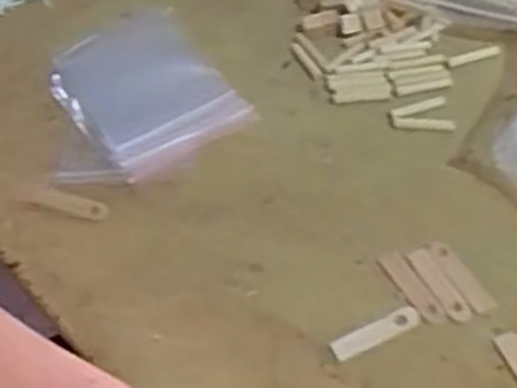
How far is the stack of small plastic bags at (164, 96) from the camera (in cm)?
47.0
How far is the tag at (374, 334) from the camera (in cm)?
36.0
